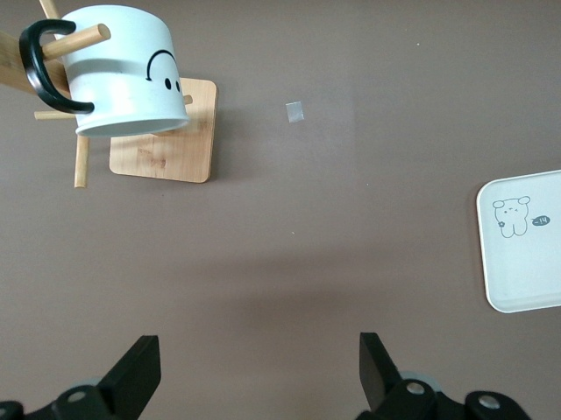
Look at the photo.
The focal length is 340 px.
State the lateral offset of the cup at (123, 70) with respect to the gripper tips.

Roughly 11.1 centimetres left.

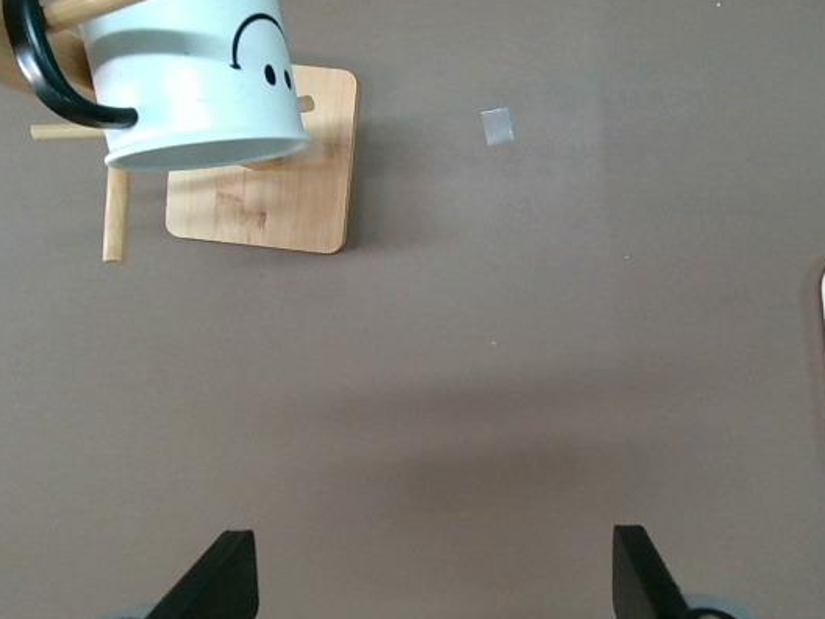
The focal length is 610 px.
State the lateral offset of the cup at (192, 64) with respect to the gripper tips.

Roughly 11.0 centimetres left.

